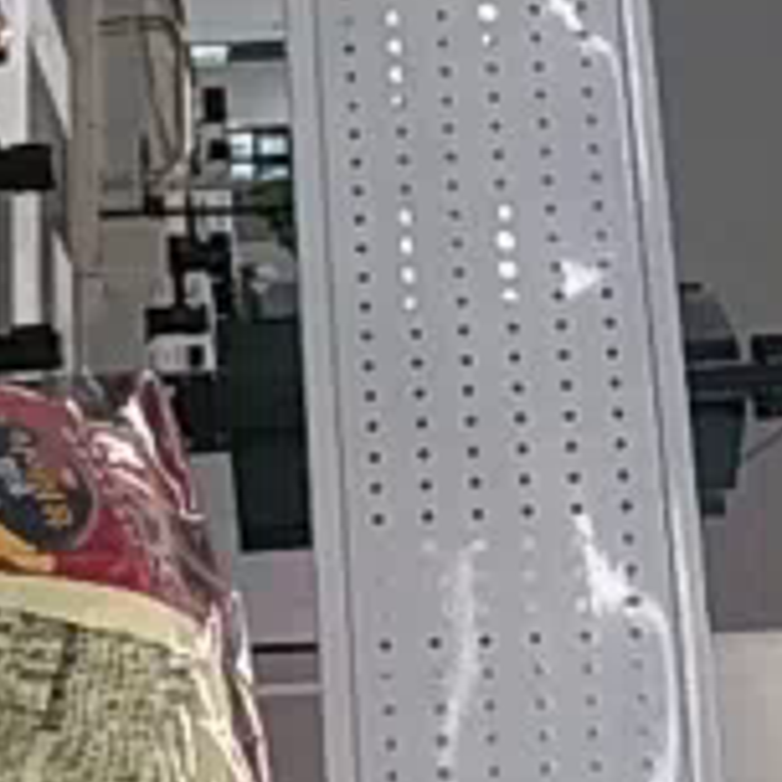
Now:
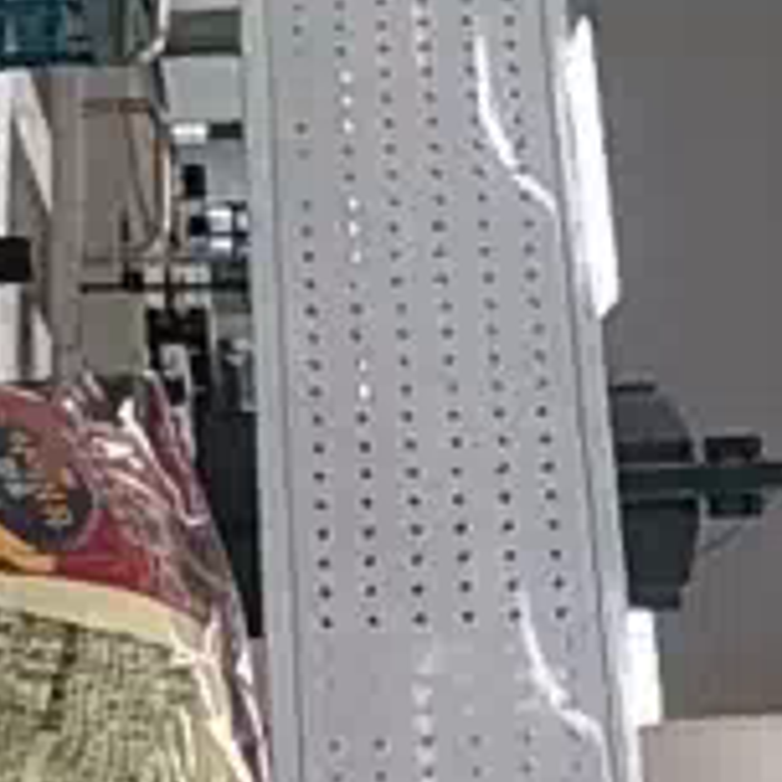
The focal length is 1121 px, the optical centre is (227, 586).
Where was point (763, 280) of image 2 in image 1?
out of view
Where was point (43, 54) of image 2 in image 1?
out of view
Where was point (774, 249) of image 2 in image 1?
out of view
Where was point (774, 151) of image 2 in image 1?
out of view
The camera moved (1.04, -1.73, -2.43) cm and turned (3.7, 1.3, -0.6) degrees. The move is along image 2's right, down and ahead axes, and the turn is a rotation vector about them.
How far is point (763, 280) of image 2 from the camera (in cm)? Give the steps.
Match in image 1: out of view, so can't triangulate
Depth by eye ≈ 311.9 cm
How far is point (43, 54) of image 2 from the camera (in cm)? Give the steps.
Match in image 1: out of view, so can't triangulate
Depth by eye ≈ 205.6 cm
